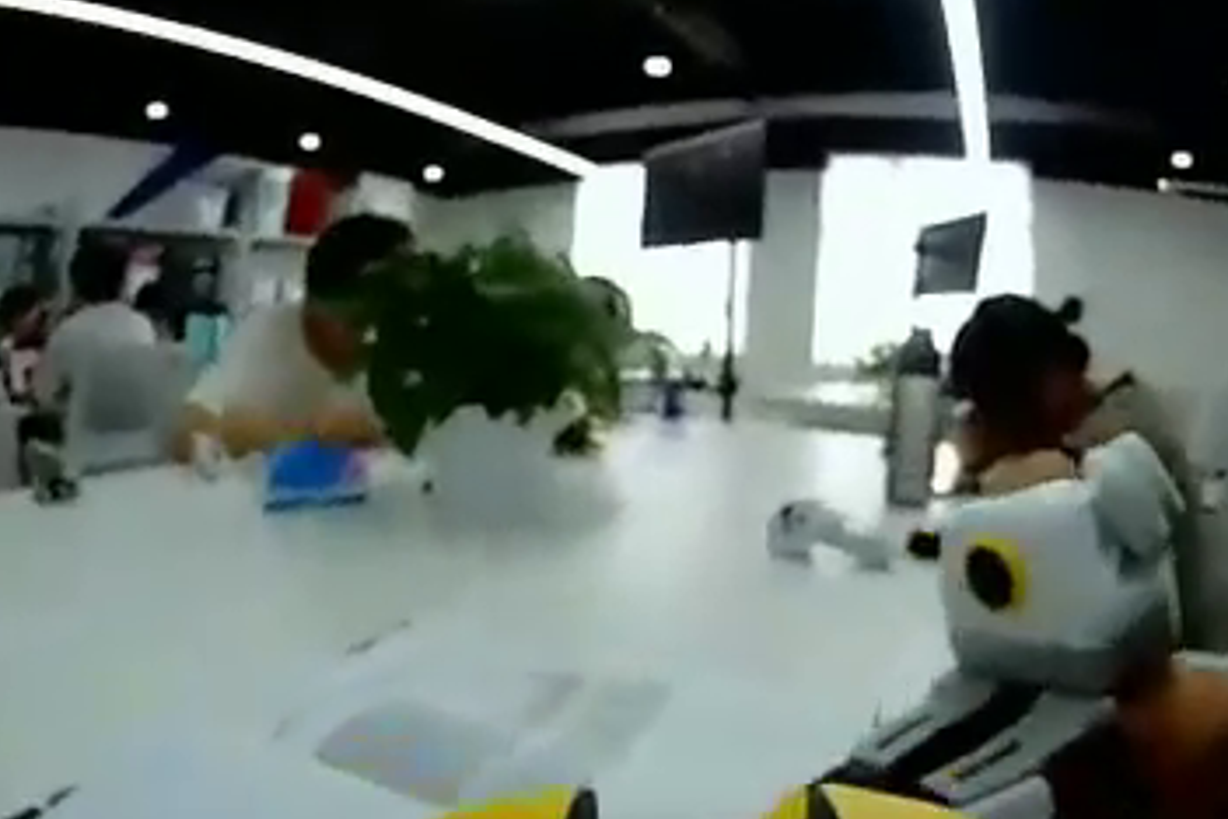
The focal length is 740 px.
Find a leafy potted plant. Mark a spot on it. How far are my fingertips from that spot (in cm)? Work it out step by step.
Where the fingertips would meet: at (674, 769), depth ≈ 12.4 cm
Leafy potted plant: at (495, 348), depth ≈ 70.6 cm
Ahead = object depth - fingertip depth = 70.6 - 12.4 = 58.2 cm
Right of the fingertips ≈ -18.9 cm
Down from the fingertips ≈ -18.4 cm
Total distance = √(ahead² + right² + down²) = √(58.2² + (-18.9)² + (-18.4)²) = 63.9 cm
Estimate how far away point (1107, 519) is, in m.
0.208
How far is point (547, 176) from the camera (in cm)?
592.6
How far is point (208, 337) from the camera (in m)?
3.352
